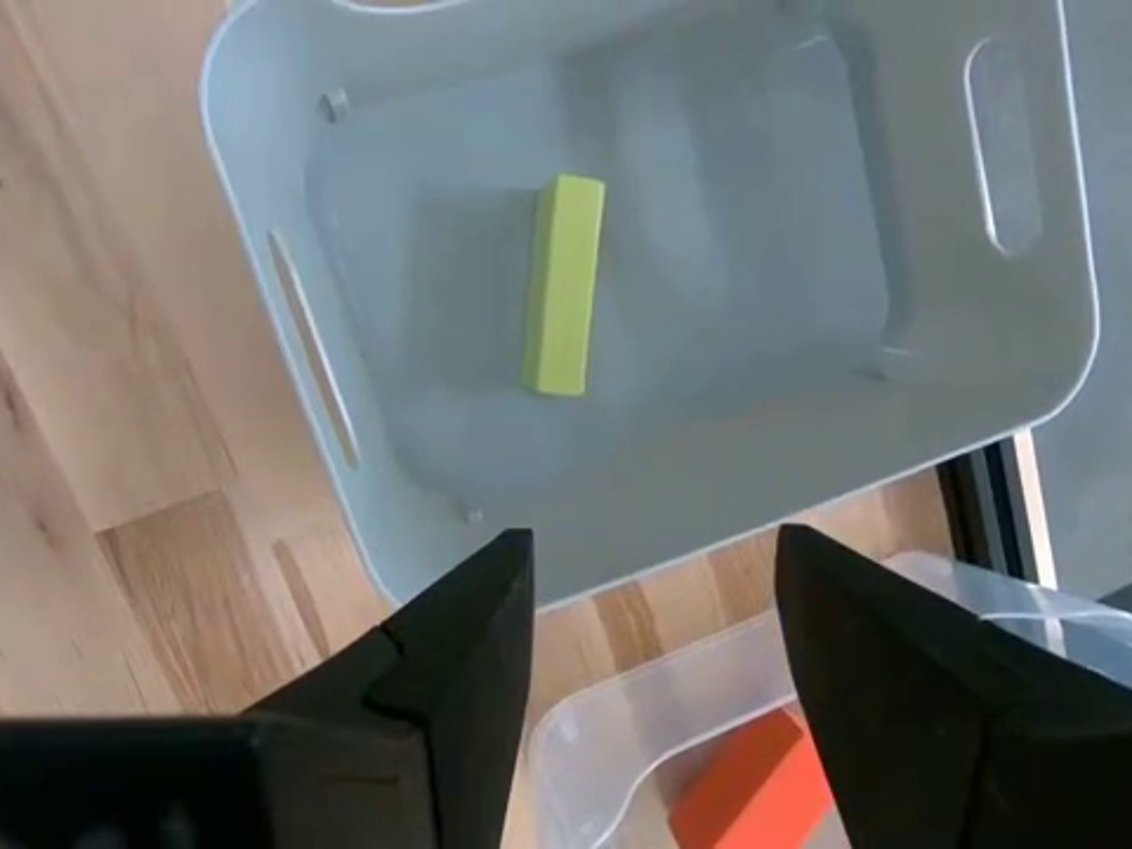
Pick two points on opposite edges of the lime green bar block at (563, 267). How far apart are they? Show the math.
True size ≈ 6.2 cm
Edges: (551, 395), (573, 176)
Size in the image = √((573 − 551)² + (395 − 176)²) = 220 px
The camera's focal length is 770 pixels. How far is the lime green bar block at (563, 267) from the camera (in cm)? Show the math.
Depth = focal length × true size ÷ size in the image = 770 × 6.2 ÷ 220 = 21.7 cm
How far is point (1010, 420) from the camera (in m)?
0.21
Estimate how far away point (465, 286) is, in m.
0.24
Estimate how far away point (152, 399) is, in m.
0.22
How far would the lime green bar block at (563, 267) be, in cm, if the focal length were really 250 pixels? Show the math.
Depth = focal length × true size ÷ size in the image = 250 × 6.2 ÷ 220 = 7.0 cm
